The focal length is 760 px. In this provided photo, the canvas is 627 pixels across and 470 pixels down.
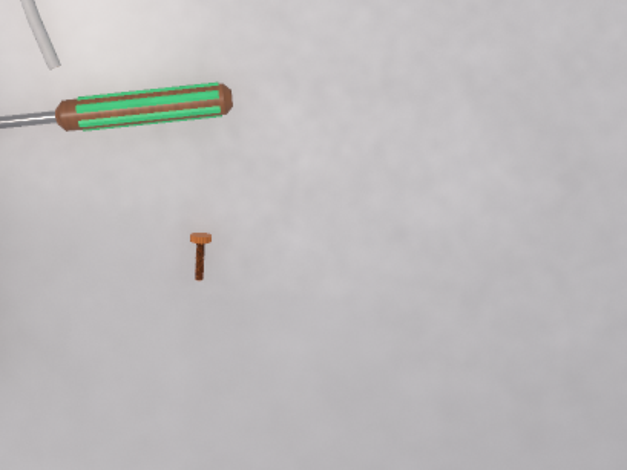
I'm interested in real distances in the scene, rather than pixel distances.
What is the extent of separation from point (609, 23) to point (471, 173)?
0.085 m

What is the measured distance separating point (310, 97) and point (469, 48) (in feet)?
0.233

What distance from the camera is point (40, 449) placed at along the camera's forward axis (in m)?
0.355

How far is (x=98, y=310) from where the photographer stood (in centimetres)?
34.2

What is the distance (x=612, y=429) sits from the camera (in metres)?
0.371

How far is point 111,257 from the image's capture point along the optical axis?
1.106 ft

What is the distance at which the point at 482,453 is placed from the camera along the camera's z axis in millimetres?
370

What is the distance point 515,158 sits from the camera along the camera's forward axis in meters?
0.339

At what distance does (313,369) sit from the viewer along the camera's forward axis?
35.5 centimetres

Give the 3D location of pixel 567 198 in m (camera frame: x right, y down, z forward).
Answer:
(0.112, -0.017, 0.344)

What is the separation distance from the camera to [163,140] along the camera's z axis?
32.7 cm

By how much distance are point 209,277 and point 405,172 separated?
100mm

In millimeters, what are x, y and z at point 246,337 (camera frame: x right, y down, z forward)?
(-31, 47, 349)
